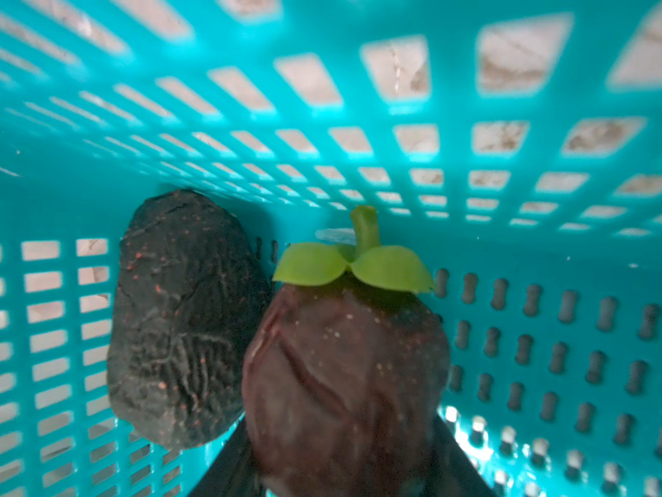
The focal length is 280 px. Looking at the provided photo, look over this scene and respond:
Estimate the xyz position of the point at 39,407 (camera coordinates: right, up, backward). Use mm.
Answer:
(-108, -55, -108)

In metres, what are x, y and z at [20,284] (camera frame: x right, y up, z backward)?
(-0.106, -0.011, -0.099)

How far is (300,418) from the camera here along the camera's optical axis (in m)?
0.063

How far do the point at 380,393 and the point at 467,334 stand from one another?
4.9 centimetres

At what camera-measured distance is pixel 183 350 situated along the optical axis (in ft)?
0.293

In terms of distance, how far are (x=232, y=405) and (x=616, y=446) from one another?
0.120 m

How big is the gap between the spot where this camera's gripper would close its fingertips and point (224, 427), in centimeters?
4.2

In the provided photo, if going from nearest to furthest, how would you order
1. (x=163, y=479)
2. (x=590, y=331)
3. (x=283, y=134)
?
(x=283, y=134) → (x=590, y=331) → (x=163, y=479)

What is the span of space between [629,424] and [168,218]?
156mm

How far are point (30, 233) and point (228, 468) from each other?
10.0 centimetres

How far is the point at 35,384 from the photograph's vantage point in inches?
4.18

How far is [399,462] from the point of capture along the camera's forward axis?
0.062 m

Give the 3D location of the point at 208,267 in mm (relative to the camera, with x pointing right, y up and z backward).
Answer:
(-42, -6, -98)

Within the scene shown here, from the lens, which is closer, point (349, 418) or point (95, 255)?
point (349, 418)

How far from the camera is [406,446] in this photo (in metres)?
0.063

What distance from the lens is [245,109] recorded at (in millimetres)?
46

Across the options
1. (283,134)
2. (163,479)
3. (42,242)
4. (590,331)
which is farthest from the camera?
(163,479)

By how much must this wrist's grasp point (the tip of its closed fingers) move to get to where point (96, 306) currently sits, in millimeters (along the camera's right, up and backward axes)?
(-99, 27, -23)

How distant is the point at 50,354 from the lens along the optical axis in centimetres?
10.8

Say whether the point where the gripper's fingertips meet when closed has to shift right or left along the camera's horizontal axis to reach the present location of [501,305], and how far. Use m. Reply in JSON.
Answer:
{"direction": "right", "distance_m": 0.054}

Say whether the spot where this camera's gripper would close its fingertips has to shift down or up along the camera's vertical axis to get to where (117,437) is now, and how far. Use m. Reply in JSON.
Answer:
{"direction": "down", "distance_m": 0.030}

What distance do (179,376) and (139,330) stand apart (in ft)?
0.063

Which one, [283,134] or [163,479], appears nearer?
[283,134]

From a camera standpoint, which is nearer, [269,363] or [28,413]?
[269,363]

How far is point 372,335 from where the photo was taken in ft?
0.219

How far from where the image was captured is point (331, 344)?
0.221ft

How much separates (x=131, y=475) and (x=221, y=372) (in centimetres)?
9.7
